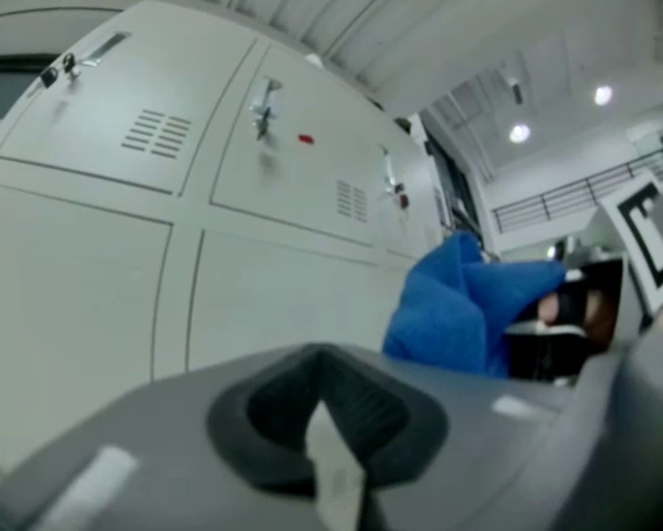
What depth does the camera see the point at <474, 229> at (m)? 3.56
Which sits further from the lens, the point at <359, 106> or the point at <394, 114>? point at <394, 114>
Which lies at the greater depth: the point at <349, 130> or the point at <465, 198>? point at <465, 198>
